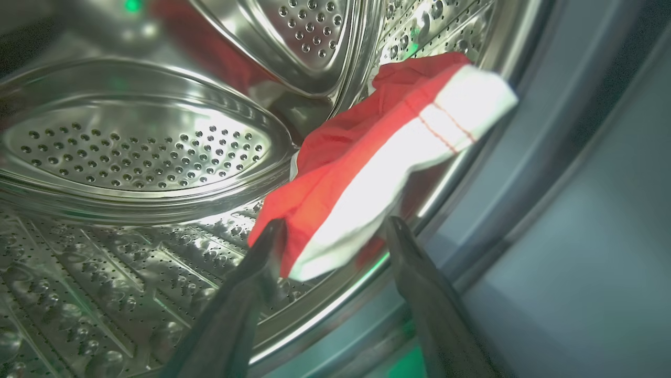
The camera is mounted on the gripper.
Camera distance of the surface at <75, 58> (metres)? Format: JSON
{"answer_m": 0.235}
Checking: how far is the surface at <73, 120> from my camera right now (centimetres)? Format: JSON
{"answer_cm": 26.5}
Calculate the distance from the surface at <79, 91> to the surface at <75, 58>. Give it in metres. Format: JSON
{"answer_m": 0.037}
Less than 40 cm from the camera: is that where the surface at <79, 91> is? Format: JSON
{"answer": true}
